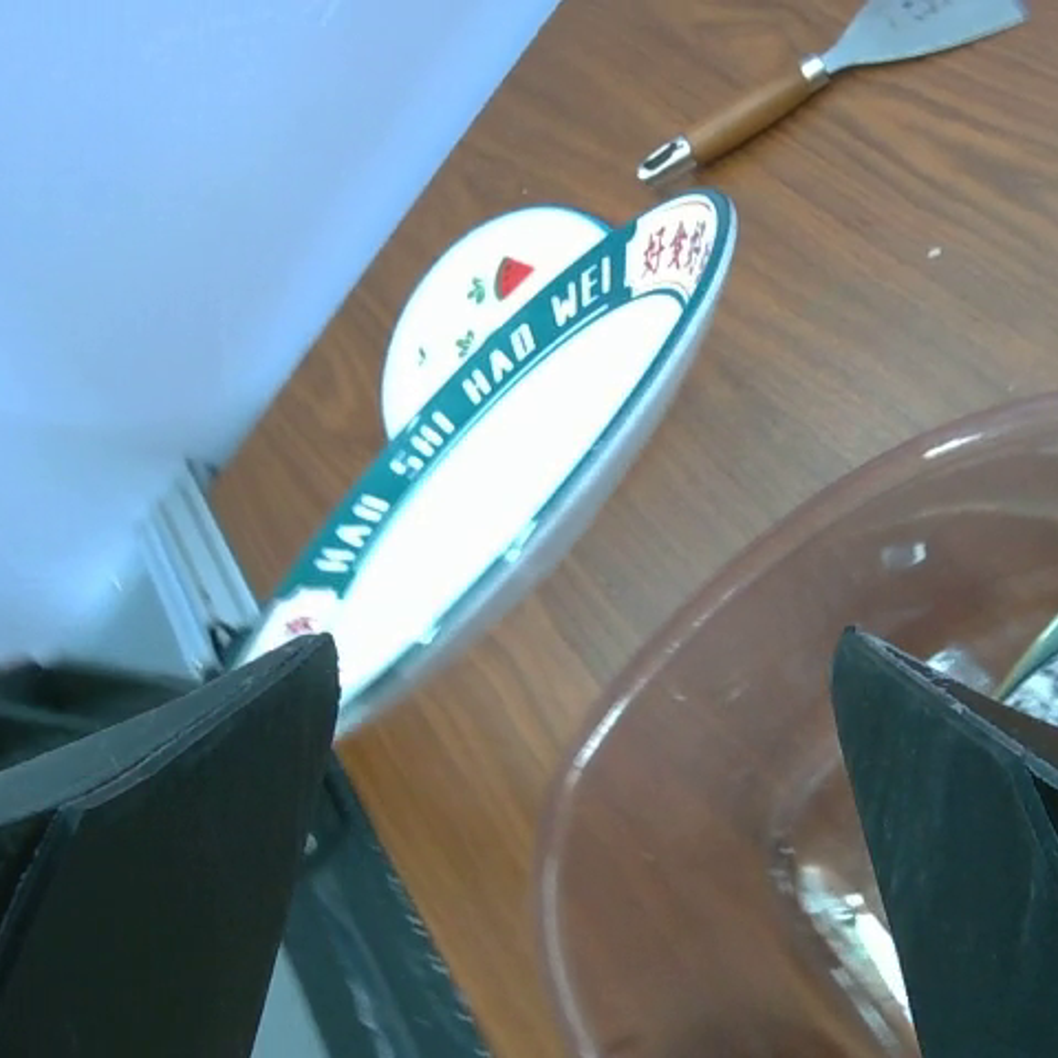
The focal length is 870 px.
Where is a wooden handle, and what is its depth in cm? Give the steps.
Location: (765, 104)
Edge pixels: (692, 151), (824, 70)
Size in the image = √((824 − 692)² + (151 − 70)²) = 155 px
Physical size ≈ 8.6 cm
Distance from the camera = focal length × physical size ÷ size in the image = 870 × 8.6 ÷ 155 = 48.3 cm
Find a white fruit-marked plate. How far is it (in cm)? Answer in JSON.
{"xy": [369, 585], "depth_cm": 26.4}
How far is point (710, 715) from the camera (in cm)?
35.0
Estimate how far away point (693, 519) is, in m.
0.500
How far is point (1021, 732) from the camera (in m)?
0.095
